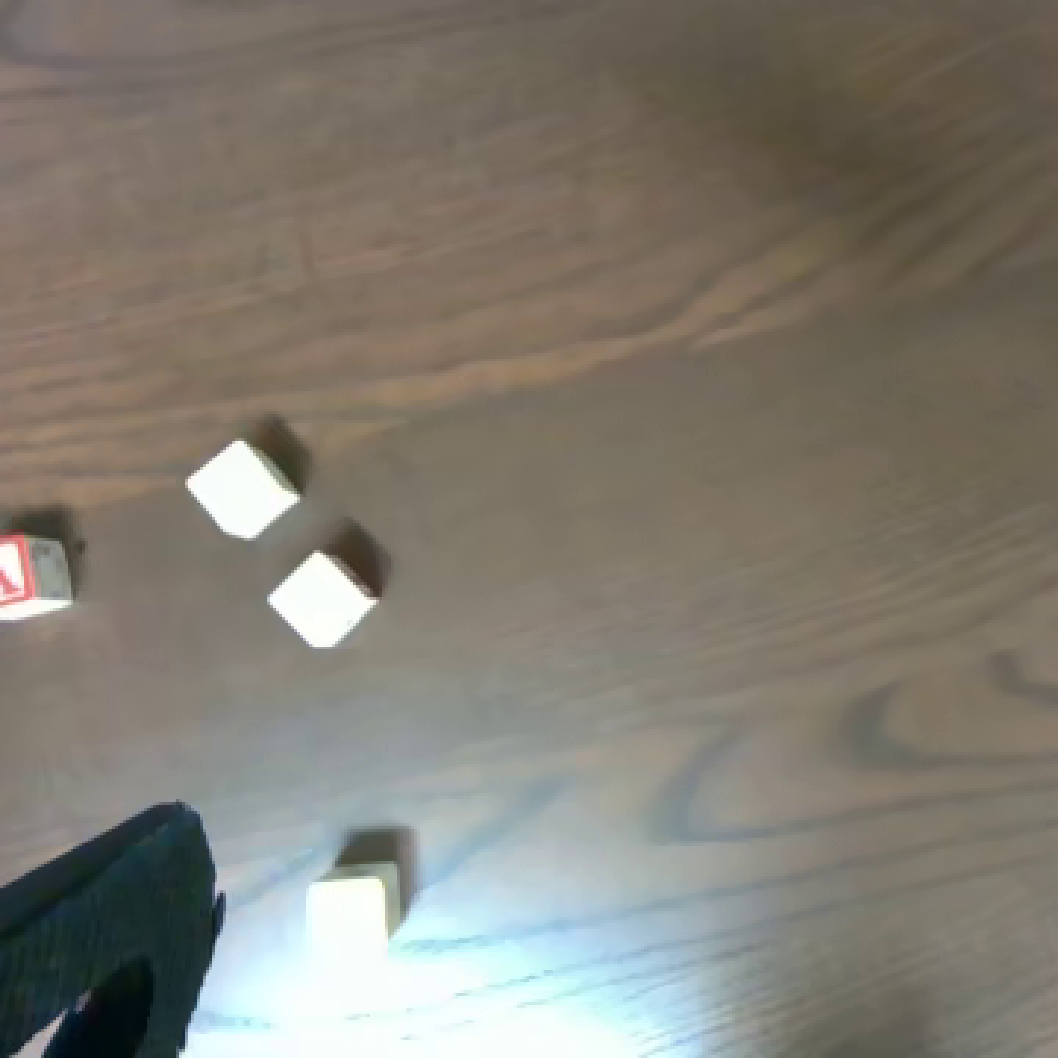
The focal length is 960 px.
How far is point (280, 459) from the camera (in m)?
0.45
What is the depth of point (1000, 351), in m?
0.47
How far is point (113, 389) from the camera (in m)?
0.45
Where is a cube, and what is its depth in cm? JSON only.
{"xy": [13, 568], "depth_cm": 40.9}
